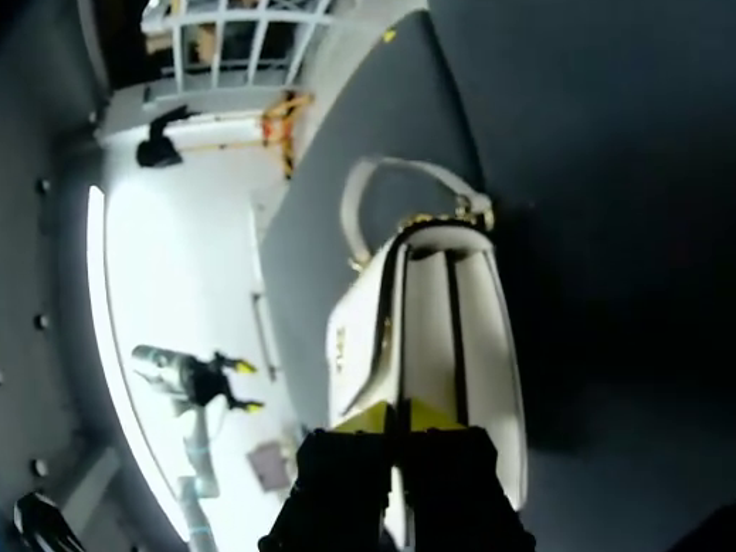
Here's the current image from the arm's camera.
- For this photo, is the surface at (443, 61) or the surface at (223, 73) closer to the camera?
= surface at (443, 61)
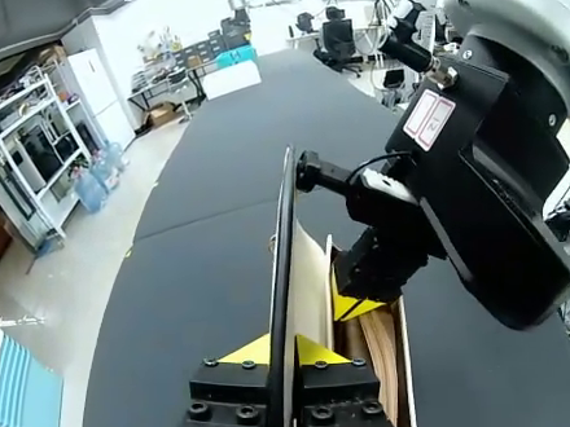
- For this photo, is the surface at (450, 141) or the surface at (97, 251) closer to the camera?
= surface at (450, 141)
